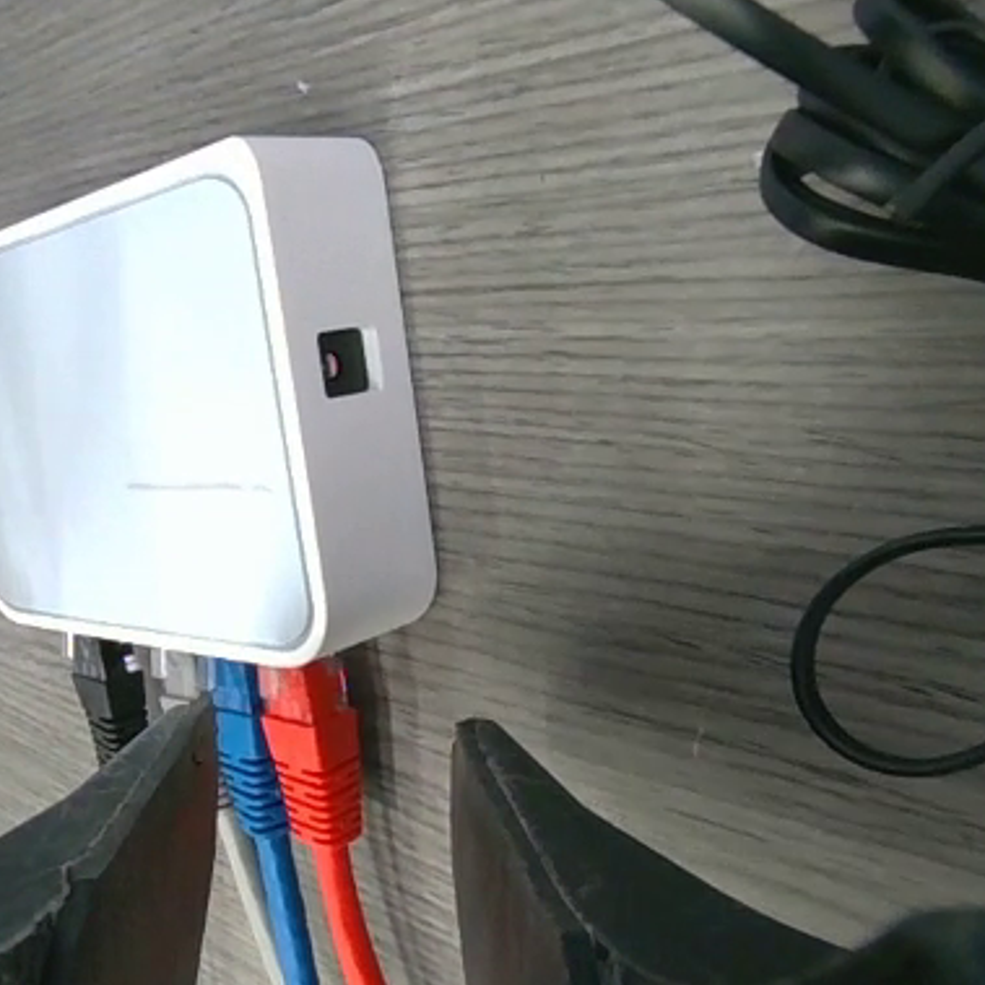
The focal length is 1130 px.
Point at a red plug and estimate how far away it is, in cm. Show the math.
Position in the image: (310, 723)
Opposite edges: (273, 758), (359, 751)
Apparent size = √((359 − 273)² + (758 − 751)²) = 86 px
True size ≈ 1.3 cm
Distance = focal length × true size ÷ apparent size = 1130 × 1.3 ÷ 86 = 17.1 cm
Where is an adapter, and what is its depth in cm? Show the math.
Position in the image: (165, 326)
Opposite edges: (145, 174), (211, 653)
Apparent size = √((211 − 145)² + (653 − 174)²) = 484 px
True size ≈ 6.8 cm
Distance = focal length × true size ÷ apparent size = 1130 × 6.8 ÷ 484 = 15.9 cm
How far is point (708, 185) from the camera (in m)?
0.118
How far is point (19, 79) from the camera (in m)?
0.208
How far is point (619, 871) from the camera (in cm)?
8.8
